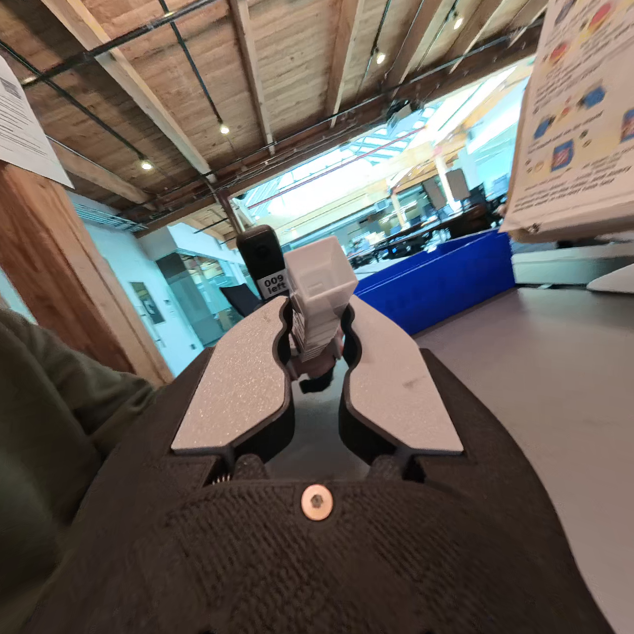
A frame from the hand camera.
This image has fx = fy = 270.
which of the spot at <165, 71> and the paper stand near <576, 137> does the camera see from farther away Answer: spot at <165, 71>
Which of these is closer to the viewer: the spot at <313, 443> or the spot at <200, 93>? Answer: spot at <313, 443>
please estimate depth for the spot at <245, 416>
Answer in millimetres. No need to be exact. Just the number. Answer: 70
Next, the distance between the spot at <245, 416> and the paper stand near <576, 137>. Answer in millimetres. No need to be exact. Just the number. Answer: 416
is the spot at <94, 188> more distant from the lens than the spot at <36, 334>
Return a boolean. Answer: true
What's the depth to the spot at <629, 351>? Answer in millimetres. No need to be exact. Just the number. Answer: 219
